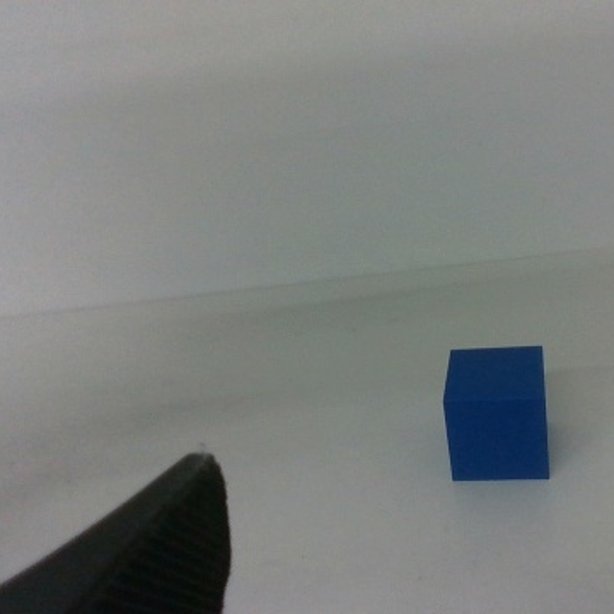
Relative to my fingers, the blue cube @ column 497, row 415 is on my right.
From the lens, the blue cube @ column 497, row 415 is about 0.370 metres away.
